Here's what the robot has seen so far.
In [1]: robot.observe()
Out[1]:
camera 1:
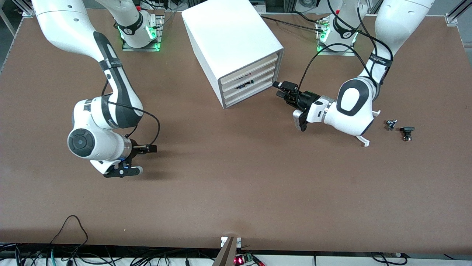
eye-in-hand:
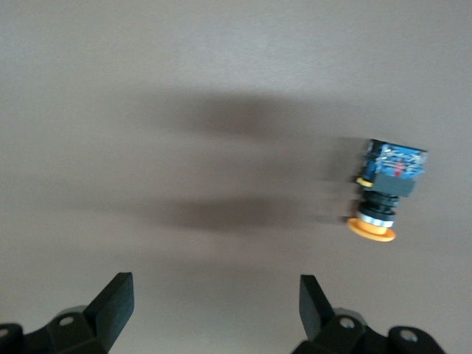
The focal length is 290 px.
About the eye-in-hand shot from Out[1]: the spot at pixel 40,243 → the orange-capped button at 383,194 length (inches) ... 13.0
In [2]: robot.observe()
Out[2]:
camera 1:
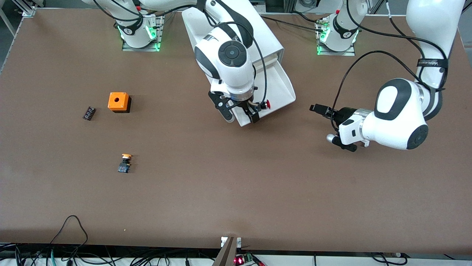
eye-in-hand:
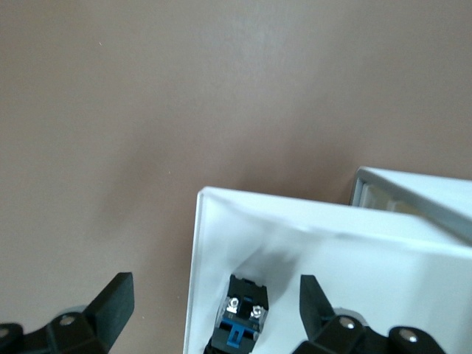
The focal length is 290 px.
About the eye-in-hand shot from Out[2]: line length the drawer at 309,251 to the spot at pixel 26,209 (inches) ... 14.7
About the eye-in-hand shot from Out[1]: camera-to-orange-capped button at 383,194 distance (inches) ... 9.0
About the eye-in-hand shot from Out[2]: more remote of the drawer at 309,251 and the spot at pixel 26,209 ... spot at pixel 26,209
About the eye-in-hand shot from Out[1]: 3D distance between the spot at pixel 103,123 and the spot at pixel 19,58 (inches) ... 3.3
